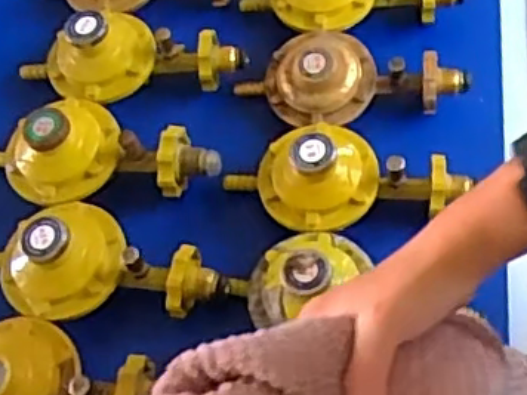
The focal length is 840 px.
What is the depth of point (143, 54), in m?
0.613
